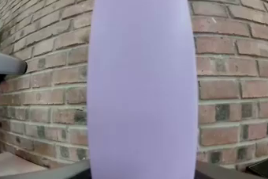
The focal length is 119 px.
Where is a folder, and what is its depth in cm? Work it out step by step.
Pixel: (141, 100)
Endpoints: (87, 119), (198, 119)
Size in pixels = 198 - 87 = 111 px
Real size ≈ 6.0 cm
Distance from the camera = focal length * real size / size in pixels = 119 * 6.0 / 111 = 6.4 cm
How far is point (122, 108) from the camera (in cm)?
6.1
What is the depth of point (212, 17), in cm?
27.3
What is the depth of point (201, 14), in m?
0.277
